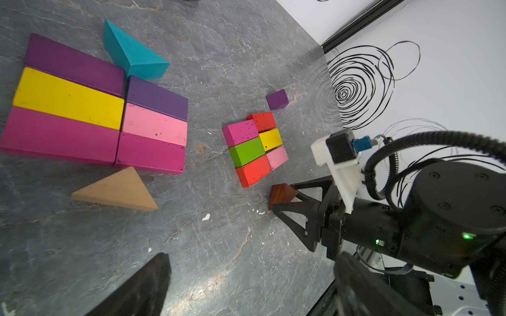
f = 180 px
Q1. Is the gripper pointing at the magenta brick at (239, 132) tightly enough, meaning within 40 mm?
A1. Yes.

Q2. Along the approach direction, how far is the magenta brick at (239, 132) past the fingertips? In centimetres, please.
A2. 19.3 cm.

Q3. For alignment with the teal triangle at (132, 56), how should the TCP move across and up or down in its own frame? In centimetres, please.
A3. Left by 11.2 cm, up by 9.4 cm.

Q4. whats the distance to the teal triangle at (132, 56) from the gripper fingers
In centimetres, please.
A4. 19.5 cm.

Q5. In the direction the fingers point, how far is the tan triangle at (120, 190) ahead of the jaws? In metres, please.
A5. 0.051 m.

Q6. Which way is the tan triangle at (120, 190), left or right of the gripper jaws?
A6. Left.

